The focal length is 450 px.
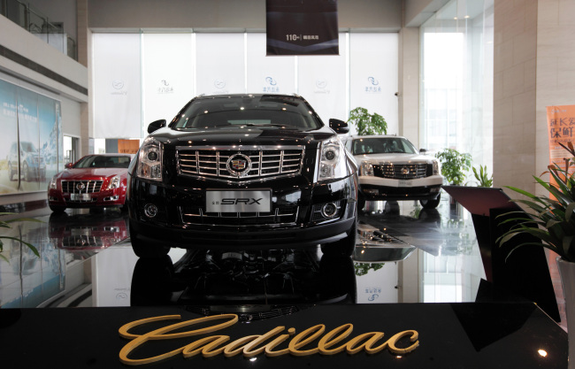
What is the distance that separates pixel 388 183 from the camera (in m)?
7.06

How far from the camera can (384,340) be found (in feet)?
5.93

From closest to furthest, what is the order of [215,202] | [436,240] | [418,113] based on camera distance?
1. [215,202]
2. [436,240]
3. [418,113]

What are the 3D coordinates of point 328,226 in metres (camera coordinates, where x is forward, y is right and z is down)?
(2.54, 0.23, 0.23)

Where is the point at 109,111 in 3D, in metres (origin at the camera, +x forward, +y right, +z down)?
(15.49, -6.11, -2.52)

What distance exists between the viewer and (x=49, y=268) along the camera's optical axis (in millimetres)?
3377

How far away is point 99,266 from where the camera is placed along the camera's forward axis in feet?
9.97

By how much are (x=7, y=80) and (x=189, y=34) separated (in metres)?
6.35

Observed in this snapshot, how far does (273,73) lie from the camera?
1548 centimetres

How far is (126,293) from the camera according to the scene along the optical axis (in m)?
2.37

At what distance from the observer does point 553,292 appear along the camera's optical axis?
2213mm

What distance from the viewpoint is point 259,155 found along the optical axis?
2516 mm

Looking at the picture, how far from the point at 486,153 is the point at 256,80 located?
27.0ft

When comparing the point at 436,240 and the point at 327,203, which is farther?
the point at 436,240

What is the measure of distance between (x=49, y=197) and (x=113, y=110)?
28.0ft

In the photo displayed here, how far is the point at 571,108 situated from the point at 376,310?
607cm

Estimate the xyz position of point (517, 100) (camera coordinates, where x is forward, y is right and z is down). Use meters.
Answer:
(7.51, 3.83, -1.40)

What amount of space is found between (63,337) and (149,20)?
1488 centimetres

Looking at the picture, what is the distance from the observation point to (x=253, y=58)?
50.8ft

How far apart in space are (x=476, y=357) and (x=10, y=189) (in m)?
11.6

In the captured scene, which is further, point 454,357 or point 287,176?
point 287,176

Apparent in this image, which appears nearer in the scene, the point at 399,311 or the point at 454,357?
the point at 454,357

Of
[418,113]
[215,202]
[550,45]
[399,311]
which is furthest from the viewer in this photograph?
[418,113]
